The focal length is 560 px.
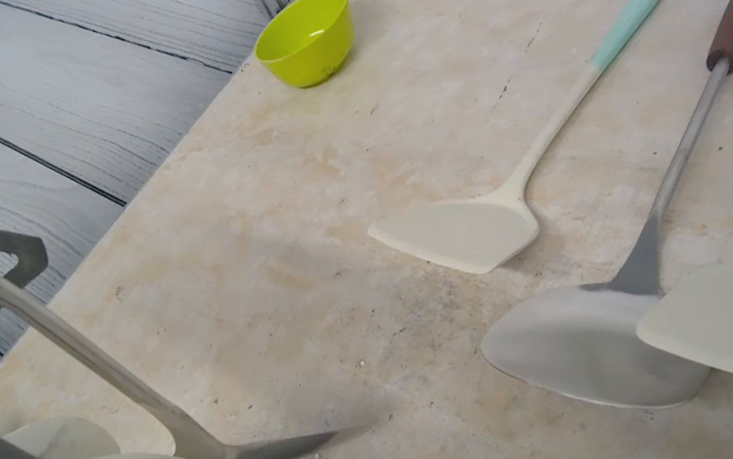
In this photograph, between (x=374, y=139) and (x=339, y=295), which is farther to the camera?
(x=374, y=139)

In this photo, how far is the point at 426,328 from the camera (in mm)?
357

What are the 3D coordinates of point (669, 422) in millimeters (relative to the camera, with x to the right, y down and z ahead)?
(138, 84, 263)

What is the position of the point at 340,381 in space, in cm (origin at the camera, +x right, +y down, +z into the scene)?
(-1.8, 9.4, 35.8)

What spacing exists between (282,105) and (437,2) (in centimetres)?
18.4

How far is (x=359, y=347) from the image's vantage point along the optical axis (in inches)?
14.52

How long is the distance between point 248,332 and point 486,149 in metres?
0.220

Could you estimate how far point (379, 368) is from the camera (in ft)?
1.155

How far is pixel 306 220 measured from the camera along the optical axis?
480mm

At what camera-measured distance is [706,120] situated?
349 millimetres

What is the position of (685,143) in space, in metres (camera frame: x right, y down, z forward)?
(0.177, -0.042, 0.339)

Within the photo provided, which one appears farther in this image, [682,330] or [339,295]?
[339,295]

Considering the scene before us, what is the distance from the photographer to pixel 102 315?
538mm

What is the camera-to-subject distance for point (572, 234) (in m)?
0.354

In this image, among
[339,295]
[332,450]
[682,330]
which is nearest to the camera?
[682,330]

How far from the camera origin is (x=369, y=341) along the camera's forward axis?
0.369 m

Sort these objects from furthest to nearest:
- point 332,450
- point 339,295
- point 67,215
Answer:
point 67,215
point 339,295
point 332,450

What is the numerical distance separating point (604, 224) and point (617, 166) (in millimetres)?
44

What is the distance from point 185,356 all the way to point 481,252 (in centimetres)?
25.4

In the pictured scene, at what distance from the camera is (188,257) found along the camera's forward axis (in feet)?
1.734

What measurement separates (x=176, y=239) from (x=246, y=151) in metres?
0.114

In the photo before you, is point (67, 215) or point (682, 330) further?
point (67, 215)

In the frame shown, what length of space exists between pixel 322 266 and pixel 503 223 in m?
0.143
